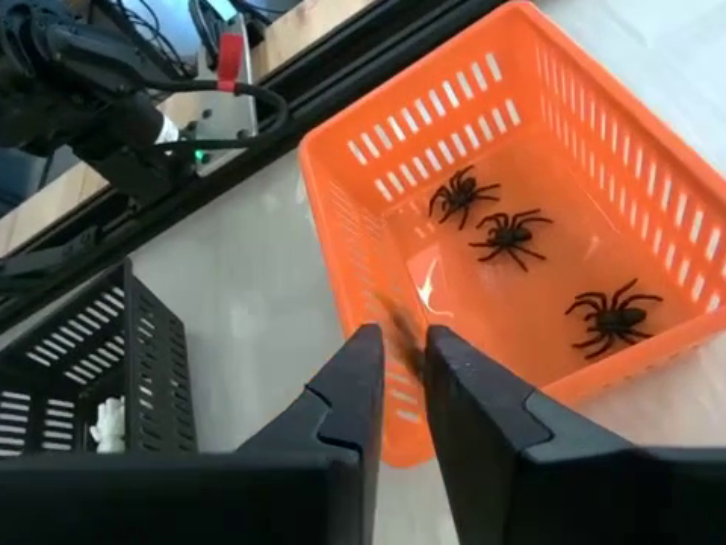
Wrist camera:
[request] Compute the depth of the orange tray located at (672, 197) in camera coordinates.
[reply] Approx. 144mm
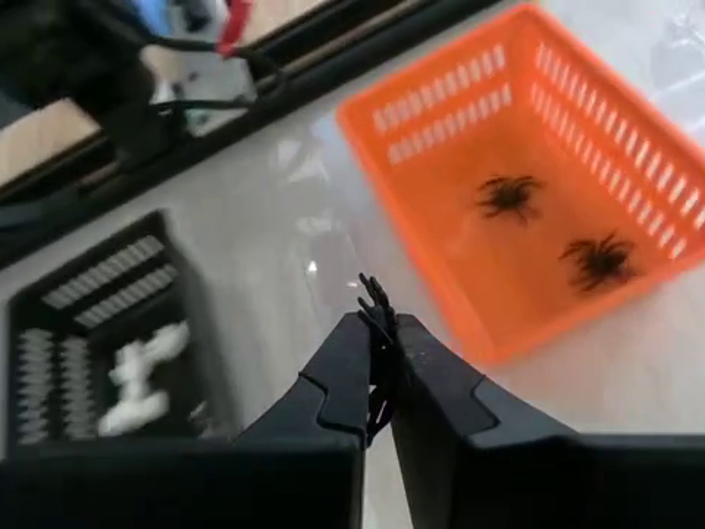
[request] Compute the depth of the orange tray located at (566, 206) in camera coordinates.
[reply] Approx. 239mm
